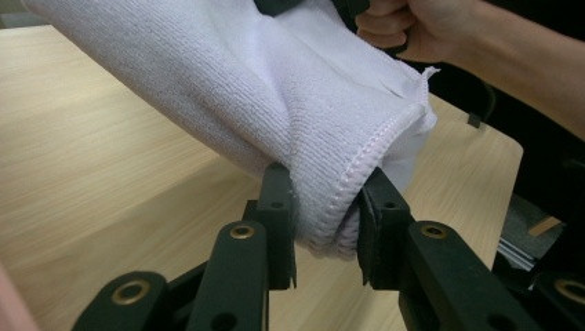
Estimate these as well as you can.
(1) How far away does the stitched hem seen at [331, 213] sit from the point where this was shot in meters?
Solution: 0.089 m
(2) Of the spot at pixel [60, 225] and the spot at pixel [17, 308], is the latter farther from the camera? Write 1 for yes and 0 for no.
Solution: 0
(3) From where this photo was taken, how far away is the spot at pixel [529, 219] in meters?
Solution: 1.374 m
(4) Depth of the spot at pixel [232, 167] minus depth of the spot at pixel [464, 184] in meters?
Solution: -0.077 m
